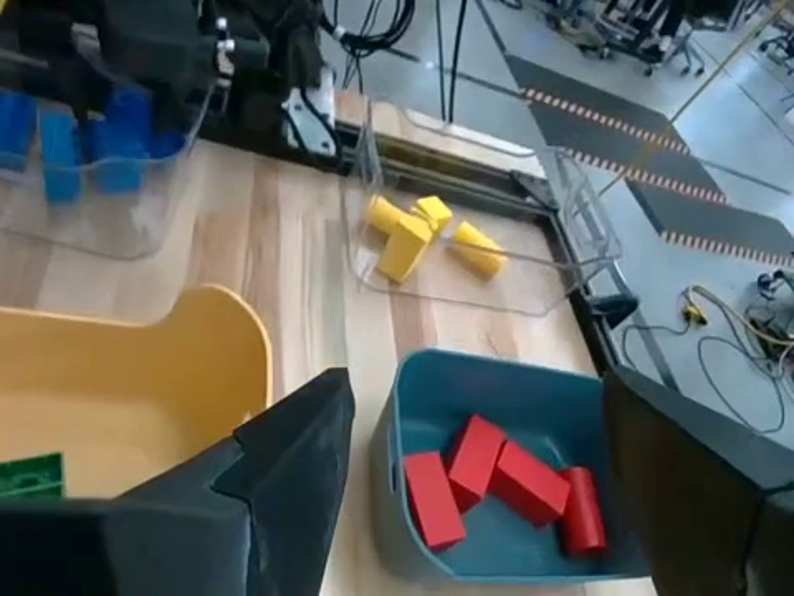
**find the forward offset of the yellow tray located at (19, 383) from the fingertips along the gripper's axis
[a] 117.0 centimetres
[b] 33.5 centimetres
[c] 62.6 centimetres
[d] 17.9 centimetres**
d

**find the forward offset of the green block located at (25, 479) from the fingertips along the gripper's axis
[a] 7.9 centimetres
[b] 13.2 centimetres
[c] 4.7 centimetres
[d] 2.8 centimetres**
b

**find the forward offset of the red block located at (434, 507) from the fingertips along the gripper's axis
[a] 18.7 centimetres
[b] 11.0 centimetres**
a

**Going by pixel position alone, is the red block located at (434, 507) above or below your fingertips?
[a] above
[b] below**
b

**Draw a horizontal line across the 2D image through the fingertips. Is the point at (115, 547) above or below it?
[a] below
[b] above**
a

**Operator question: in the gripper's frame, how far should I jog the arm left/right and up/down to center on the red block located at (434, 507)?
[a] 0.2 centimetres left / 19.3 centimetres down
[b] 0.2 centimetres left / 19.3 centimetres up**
a

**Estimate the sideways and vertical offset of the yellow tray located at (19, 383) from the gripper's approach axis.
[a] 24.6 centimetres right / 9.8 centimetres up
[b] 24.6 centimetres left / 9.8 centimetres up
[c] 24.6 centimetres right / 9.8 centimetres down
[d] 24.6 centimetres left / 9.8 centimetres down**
d

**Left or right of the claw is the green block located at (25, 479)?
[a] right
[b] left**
b

